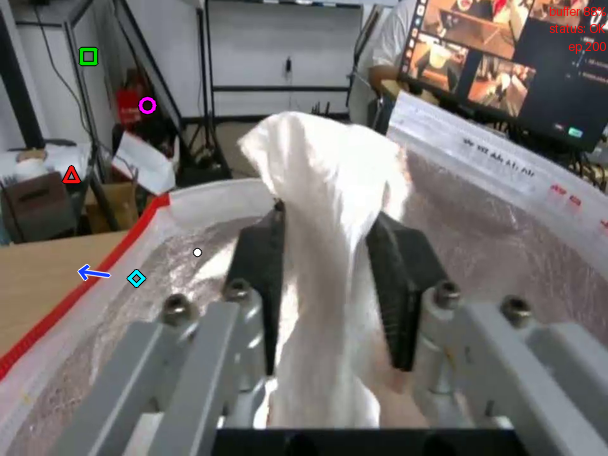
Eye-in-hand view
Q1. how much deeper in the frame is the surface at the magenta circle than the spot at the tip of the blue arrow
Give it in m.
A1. 1.89 metres.

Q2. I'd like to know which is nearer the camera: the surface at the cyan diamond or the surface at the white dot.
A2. The surface at the cyan diamond.

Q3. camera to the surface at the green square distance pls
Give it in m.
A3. 1.61 metres.

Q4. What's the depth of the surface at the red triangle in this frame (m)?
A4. 0.99 metres.

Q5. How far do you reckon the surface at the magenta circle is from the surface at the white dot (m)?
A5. 2.58 metres.

